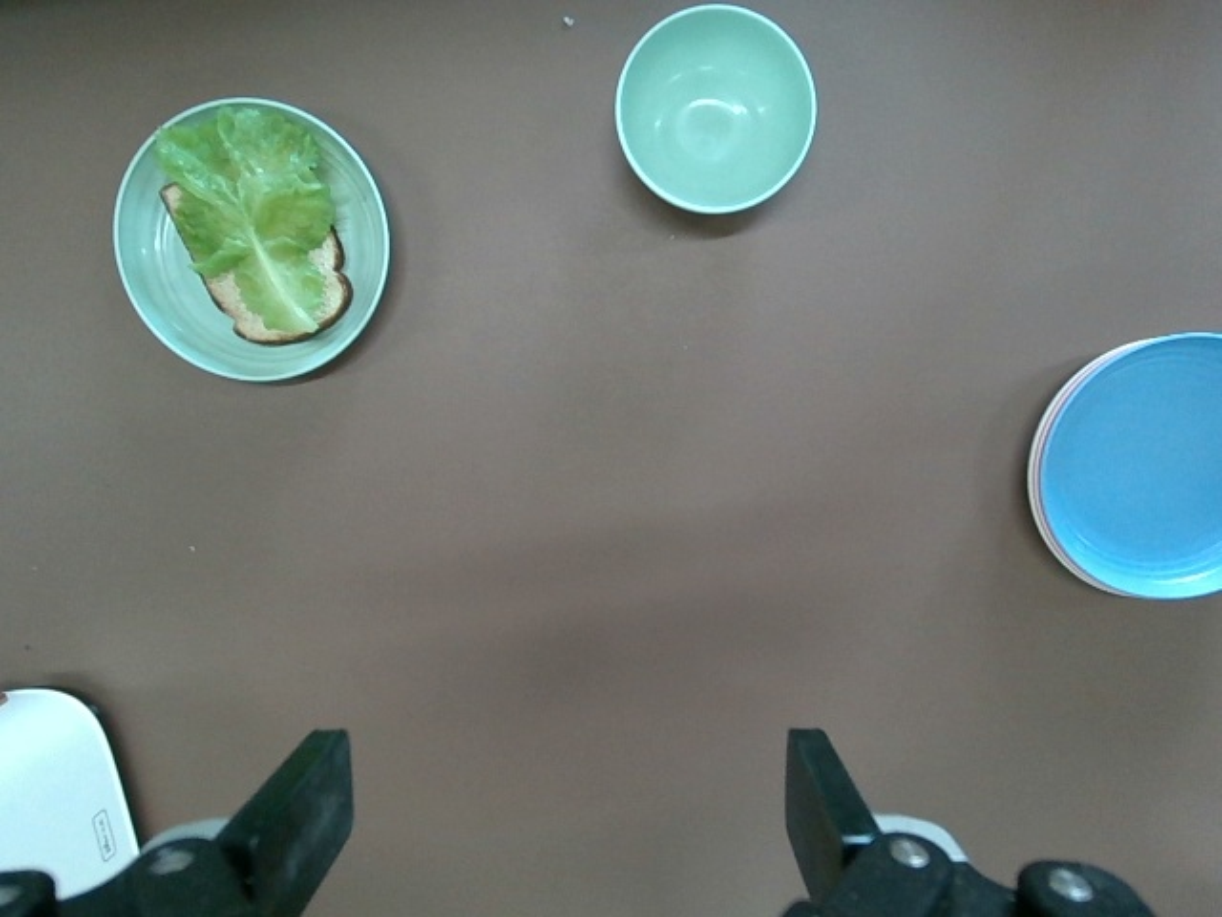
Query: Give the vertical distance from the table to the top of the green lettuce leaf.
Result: 4.0cm
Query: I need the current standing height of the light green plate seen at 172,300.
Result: 1.8cm
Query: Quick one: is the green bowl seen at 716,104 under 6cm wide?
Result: no
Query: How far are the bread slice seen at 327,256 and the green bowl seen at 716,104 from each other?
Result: 30.6cm
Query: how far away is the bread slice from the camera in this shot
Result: 54.4cm
